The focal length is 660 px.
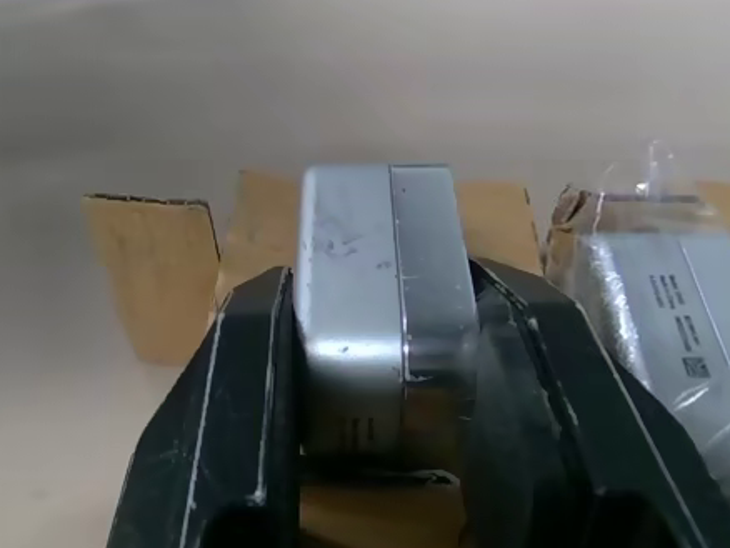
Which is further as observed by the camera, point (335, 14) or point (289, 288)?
point (335, 14)

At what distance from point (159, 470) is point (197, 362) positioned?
1.3 centimetres

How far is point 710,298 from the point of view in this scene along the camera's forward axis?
0.103 m

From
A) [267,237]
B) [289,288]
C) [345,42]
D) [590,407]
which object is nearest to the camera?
[590,407]

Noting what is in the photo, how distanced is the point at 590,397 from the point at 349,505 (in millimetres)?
36

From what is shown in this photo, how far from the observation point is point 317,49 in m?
0.221

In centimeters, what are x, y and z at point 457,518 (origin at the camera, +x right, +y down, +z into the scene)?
(1.2, 3.2, 8.8)

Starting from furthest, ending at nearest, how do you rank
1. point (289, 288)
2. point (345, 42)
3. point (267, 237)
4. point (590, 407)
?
point (345, 42) → point (267, 237) → point (289, 288) → point (590, 407)

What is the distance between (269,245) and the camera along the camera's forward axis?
11.2 cm

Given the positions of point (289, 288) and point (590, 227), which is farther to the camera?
point (590, 227)

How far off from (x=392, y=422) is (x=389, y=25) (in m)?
0.184

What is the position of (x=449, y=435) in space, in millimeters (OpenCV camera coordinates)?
(10, 20, 82)

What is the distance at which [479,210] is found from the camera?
0.117m

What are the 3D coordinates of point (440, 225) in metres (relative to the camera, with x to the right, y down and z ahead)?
(0.010, -0.007, 0.088)

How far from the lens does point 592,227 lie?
117 millimetres

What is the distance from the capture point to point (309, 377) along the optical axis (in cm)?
7.6

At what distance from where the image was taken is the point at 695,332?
0.324 feet

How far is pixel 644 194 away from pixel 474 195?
0.030 metres

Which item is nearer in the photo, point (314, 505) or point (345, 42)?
point (314, 505)

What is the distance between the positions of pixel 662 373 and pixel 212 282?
2.84 inches

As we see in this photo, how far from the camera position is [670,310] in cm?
10.1

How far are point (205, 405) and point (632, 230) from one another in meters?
0.083

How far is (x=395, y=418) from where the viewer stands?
0.262 feet
